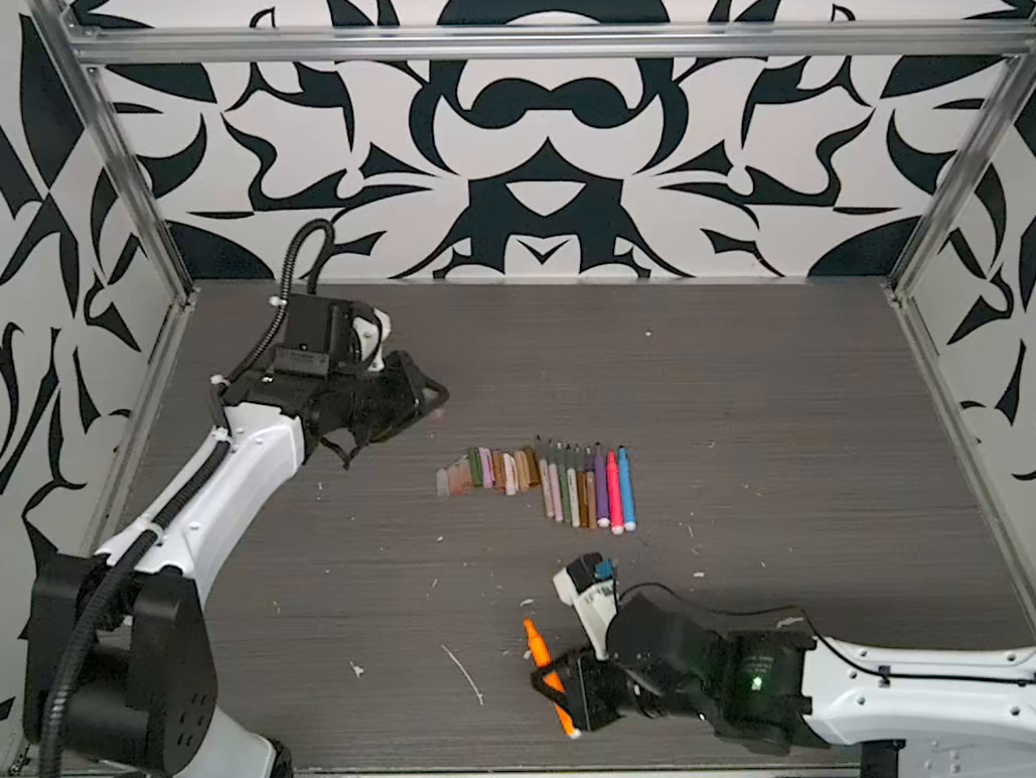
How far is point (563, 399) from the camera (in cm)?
109.4
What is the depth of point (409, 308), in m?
1.247
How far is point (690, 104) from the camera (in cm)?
104.2
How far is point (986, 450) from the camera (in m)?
1.082
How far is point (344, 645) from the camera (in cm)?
87.1
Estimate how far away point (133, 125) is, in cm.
104.6
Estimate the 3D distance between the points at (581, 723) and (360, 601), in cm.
34.1
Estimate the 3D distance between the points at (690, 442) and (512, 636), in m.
0.360
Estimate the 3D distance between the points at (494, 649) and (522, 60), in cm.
72.5
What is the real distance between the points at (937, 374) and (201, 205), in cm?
115.3
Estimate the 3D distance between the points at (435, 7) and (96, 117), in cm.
47.6
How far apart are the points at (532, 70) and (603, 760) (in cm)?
82.3
